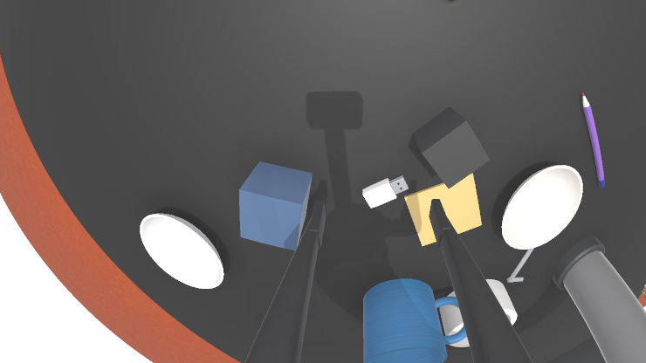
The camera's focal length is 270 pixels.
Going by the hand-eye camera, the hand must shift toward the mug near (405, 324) down.
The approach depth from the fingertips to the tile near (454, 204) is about 5.1 cm.
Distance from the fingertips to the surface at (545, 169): 15.3 cm.
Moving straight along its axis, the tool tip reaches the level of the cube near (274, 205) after 0.7 cm.
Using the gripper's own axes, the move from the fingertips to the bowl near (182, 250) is 22.8 cm to the left, 11.3 cm down and 4.6 cm forward.
